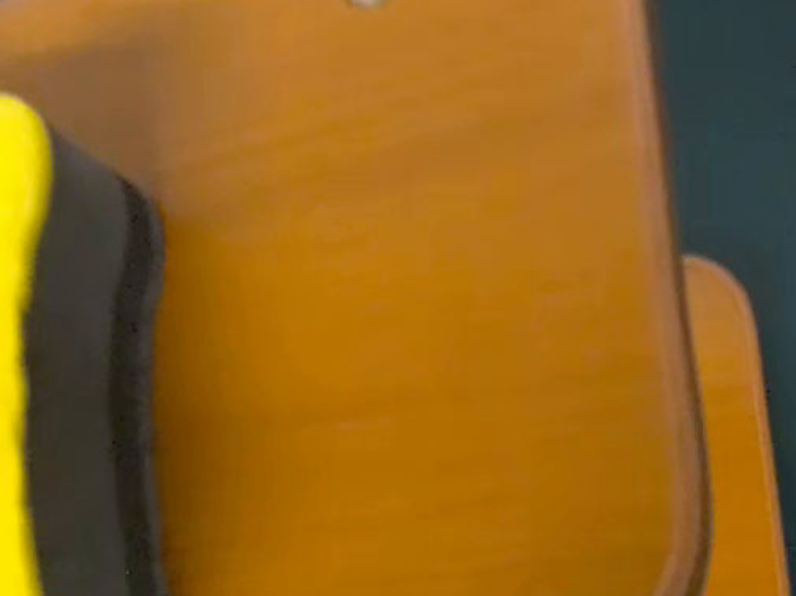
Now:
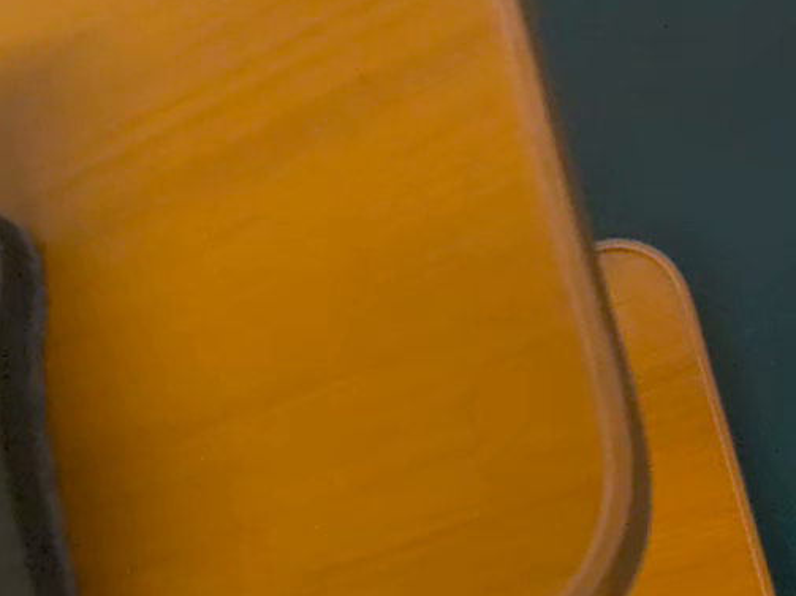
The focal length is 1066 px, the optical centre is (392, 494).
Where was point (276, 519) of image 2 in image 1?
moved
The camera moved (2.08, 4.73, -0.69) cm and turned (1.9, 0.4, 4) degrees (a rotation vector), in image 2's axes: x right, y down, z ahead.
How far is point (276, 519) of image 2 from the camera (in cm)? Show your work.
In image 1: it moved, so can't triangulate
Depth ≈ 11.4 cm
